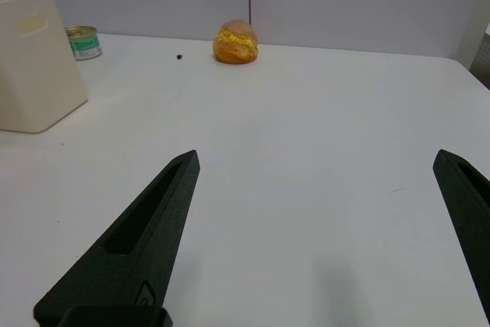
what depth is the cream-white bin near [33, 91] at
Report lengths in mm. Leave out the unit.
309
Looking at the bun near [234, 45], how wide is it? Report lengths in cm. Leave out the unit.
7
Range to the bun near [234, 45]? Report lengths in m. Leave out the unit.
0.49
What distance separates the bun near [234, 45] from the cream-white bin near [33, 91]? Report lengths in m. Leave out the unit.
0.28
